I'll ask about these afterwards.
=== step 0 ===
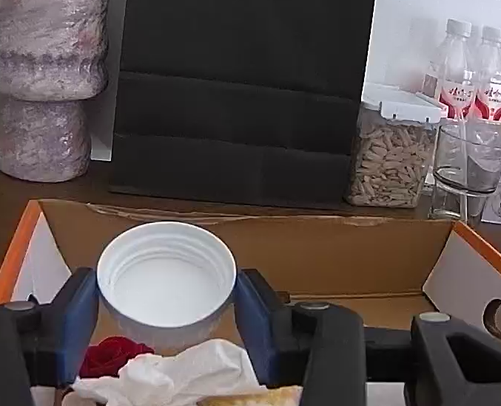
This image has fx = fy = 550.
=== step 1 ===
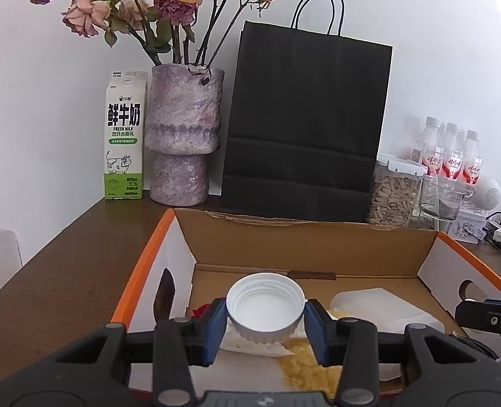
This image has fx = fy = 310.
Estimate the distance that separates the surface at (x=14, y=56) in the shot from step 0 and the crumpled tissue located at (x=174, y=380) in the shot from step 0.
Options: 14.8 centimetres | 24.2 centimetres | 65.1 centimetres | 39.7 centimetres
39.7 centimetres
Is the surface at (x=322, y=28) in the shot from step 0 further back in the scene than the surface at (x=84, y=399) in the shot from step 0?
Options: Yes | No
Yes
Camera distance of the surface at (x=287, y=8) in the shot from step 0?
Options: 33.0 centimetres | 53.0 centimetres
53.0 centimetres
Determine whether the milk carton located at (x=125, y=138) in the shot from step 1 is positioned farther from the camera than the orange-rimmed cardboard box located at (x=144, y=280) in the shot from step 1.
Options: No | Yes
Yes
